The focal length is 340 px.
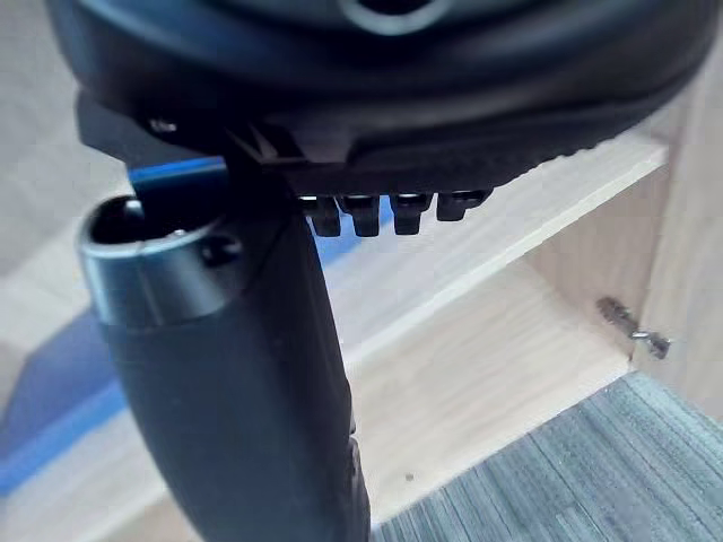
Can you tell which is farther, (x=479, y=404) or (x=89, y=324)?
(x=479, y=404)

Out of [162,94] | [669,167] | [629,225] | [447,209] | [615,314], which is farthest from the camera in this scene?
[615,314]

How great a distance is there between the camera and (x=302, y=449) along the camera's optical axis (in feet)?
0.20

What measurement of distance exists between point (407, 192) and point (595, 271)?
0.44m

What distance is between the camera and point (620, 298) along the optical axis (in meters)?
0.41

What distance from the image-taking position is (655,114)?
23.2 centimetres

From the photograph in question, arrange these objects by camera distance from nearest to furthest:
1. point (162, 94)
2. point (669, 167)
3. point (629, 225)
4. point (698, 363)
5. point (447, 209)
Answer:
point (162, 94), point (447, 209), point (669, 167), point (629, 225), point (698, 363)

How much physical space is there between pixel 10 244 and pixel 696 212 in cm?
75.7

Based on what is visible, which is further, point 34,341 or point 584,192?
point 34,341

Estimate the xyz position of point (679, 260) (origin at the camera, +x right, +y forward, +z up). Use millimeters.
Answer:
(277, 302, 14)

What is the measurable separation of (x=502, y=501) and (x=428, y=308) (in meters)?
0.47

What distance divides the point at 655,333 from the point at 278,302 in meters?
0.50

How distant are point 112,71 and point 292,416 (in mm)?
56

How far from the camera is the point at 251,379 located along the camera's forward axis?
5.2 cm

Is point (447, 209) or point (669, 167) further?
point (669, 167)

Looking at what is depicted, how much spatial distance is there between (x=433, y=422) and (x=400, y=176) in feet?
2.08

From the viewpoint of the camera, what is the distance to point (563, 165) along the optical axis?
0.31 metres

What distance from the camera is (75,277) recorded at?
0.50m

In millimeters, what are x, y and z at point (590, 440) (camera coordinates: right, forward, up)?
(365, 561, -273)

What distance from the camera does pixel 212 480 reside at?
0.06 metres

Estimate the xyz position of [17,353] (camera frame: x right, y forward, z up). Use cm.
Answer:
(-57.5, 54.4, -12.8)

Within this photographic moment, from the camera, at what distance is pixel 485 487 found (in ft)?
1.93

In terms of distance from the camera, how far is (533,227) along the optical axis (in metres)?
0.29
